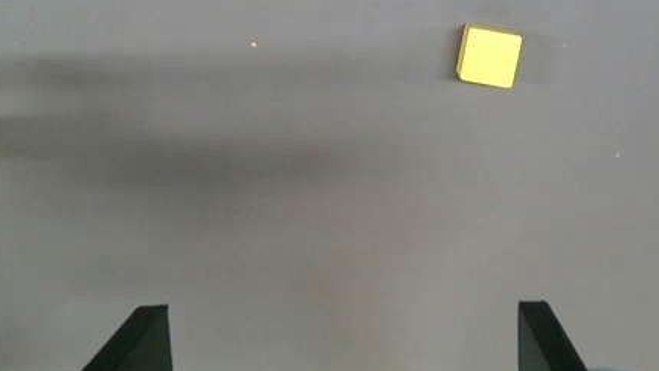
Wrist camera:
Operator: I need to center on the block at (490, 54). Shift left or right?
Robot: The block at (490, 54)? right.
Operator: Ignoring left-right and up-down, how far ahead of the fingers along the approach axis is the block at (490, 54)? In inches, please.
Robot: 15.5 inches forward.
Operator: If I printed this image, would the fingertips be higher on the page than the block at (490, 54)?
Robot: No.
